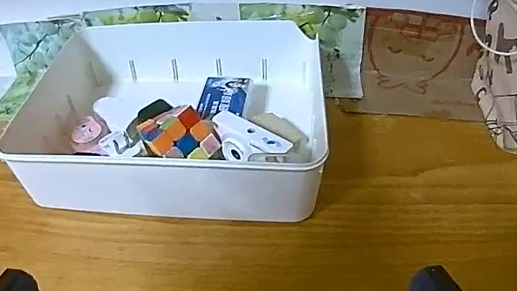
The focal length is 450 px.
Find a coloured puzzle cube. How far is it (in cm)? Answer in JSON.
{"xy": [177, 133], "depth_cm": 42.1}
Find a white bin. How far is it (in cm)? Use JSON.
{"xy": [141, 65], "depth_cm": 57.8}
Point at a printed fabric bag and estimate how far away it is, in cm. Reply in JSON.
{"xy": [515, 91], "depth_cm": 40.3}
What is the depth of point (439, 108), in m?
0.51
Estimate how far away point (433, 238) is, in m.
0.38
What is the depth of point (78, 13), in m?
0.56
